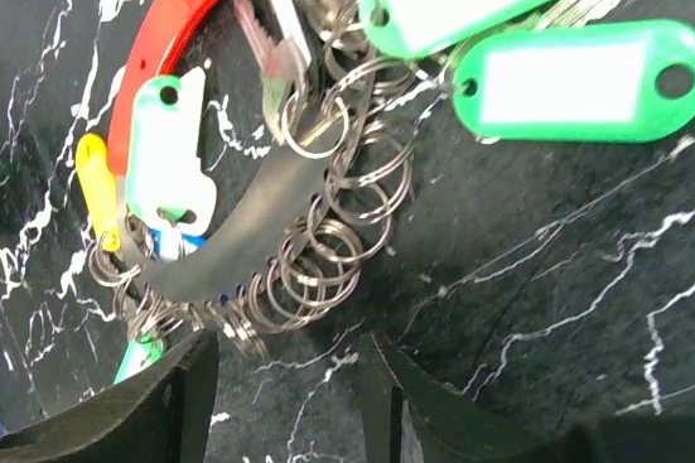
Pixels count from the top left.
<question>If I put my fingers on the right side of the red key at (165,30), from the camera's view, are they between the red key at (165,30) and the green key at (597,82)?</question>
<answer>yes</answer>
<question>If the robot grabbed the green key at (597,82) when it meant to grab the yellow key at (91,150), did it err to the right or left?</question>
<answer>right</answer>
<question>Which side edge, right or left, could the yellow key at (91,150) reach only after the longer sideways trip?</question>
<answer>right</answer>
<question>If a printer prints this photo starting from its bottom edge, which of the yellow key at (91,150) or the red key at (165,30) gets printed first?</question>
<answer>the yellow key</answer>
